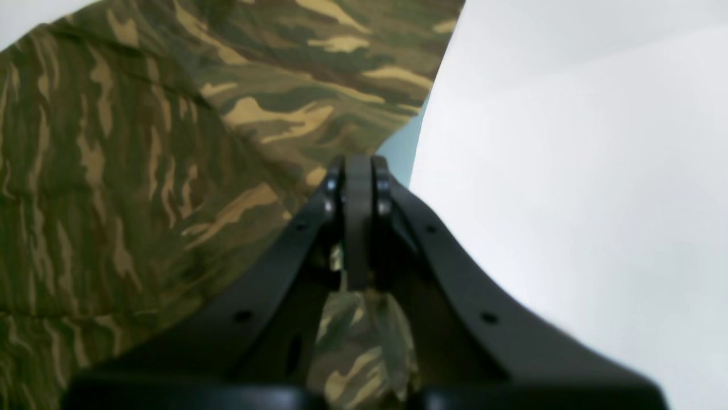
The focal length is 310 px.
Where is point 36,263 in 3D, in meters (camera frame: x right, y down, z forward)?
(-0.279, 0.049, 0.260)

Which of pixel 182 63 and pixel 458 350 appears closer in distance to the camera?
pixel 458 350

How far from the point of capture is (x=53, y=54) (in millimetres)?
253

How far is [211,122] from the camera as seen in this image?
9.25 inches

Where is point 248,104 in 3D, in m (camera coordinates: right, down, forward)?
(-0.085, -0.073, 0.226)

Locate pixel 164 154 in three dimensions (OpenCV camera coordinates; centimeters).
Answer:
(-15.7, -4.0, 24.2)

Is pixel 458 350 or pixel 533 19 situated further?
pixel 533 19

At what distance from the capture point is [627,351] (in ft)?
0.69

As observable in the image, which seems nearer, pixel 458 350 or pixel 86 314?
pixel 458 350

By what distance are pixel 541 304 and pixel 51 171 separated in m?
0.40

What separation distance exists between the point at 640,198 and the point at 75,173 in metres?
0.42

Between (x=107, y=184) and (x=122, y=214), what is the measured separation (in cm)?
2.7

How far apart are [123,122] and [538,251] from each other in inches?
12.98

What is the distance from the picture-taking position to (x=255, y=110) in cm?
22.5

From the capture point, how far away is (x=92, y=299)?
25.6 centimetres

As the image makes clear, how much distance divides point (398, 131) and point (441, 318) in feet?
0.58

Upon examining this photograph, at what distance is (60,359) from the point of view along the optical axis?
0.26 meters

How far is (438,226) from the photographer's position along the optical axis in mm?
83

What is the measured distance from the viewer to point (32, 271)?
261mm

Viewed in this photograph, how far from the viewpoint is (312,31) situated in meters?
0.23

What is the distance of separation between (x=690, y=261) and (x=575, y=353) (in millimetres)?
239
